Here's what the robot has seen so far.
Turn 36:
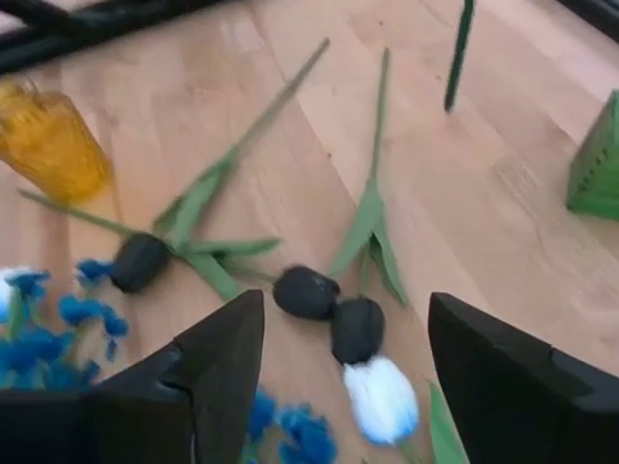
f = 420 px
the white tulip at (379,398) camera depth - 22.9 cm.
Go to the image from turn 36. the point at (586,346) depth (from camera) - 25.8 cm.
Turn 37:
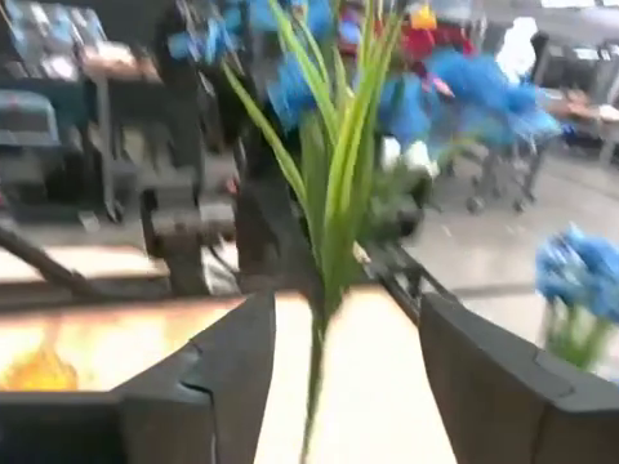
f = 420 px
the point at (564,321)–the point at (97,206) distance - 283.4 cm.
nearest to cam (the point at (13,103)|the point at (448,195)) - The point at (13,103).
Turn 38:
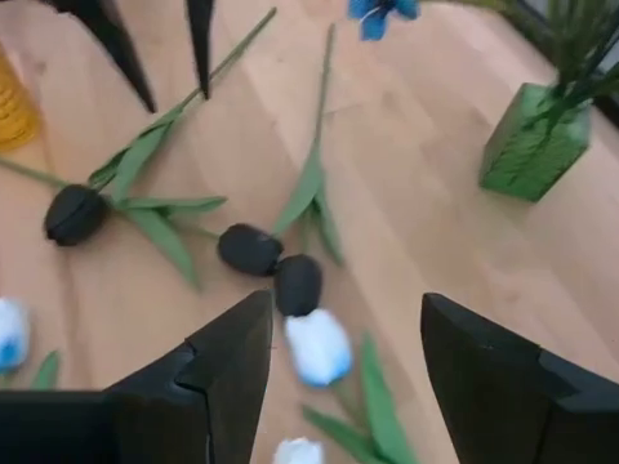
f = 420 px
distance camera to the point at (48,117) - 37.0 cm.
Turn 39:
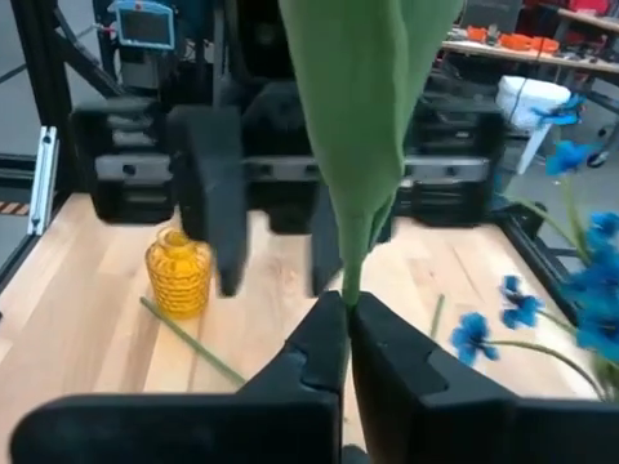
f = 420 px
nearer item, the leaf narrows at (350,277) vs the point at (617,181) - The leaf narrows at (350,277).
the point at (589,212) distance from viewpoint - 271.0 cm.
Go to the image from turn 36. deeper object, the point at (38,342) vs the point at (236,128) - The point at (236,128).
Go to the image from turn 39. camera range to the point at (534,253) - 67.3 cm.
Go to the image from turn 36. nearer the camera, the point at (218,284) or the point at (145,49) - The point at (218,284).
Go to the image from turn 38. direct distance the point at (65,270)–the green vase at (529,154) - 35.1 cm.
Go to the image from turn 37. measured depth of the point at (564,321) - 32.9 cm.
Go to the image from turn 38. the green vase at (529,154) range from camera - 30.9 cm.
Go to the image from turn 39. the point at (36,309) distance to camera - 46.1 cm.
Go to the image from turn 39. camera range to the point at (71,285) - 49.8 cm.
